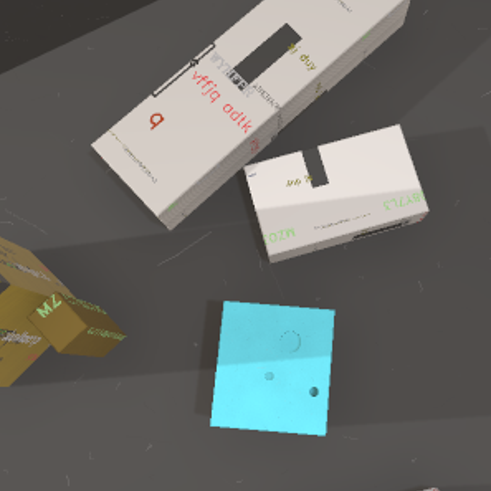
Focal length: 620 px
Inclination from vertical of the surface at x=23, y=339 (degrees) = 0
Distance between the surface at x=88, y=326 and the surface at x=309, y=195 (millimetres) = 160
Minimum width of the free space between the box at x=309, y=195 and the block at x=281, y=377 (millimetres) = 35
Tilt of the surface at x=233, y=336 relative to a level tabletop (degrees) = 0
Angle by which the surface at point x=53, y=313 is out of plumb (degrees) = 90
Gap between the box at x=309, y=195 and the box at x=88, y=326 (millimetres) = 108
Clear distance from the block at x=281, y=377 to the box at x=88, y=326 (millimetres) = 70
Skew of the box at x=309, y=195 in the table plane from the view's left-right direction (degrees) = 15
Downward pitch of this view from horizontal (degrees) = 77
